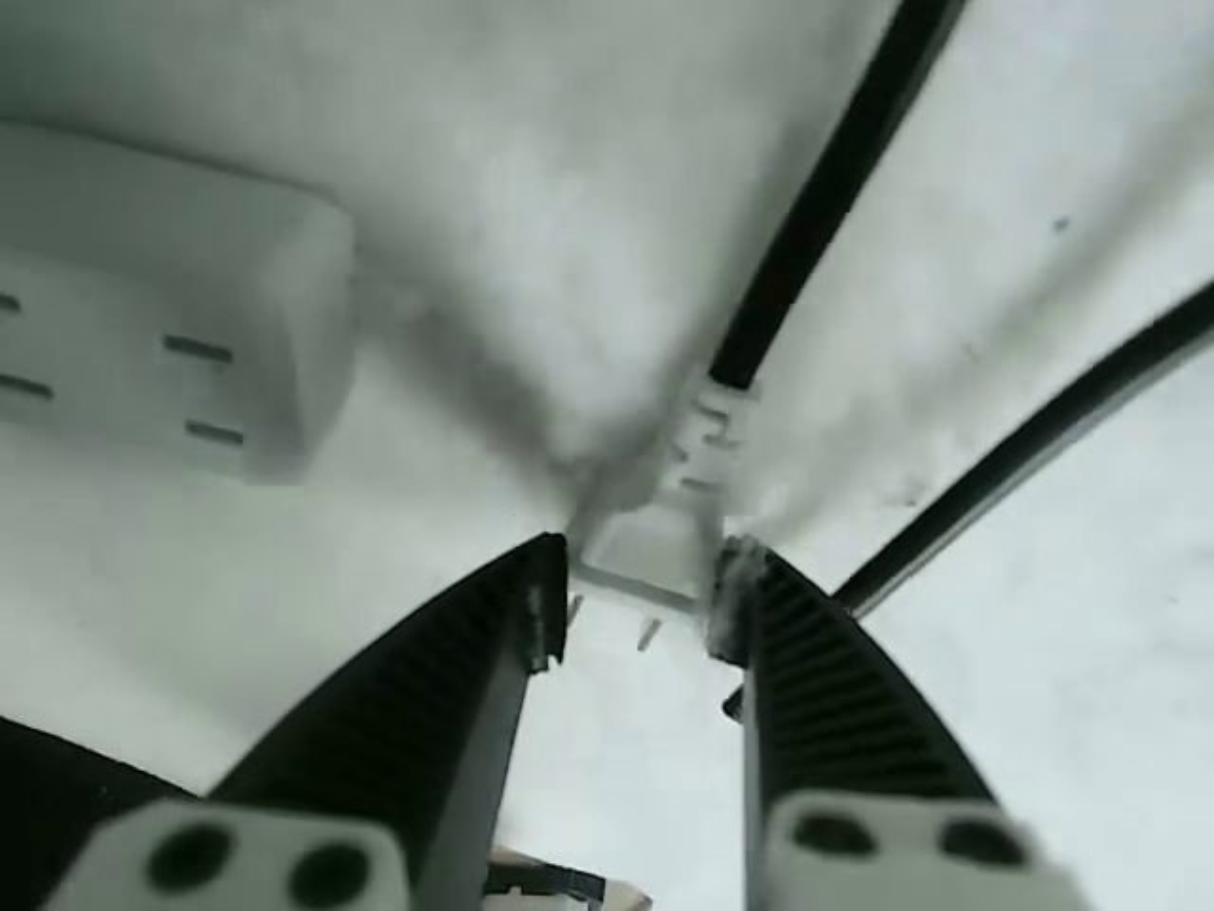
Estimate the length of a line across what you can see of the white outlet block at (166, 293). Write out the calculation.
Real size ≈ 3.3 cm
Edges: (131, 444), (196, 166)
Size in pixels = √((196 - 131)² + (444 - 166)²) = 285 px
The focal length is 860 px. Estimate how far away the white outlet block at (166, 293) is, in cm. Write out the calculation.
Distance = focal length · real size / size in pixels = 860 · 3.3 / 285 = 10.0 cm
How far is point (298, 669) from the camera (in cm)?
18.2
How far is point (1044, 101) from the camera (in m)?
0.082
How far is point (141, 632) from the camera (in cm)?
17.7
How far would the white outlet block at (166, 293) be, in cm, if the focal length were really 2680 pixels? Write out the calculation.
Distance = focal length · real size / size in pixels = 2680 · 3.3 / 285 = 31.0 cm
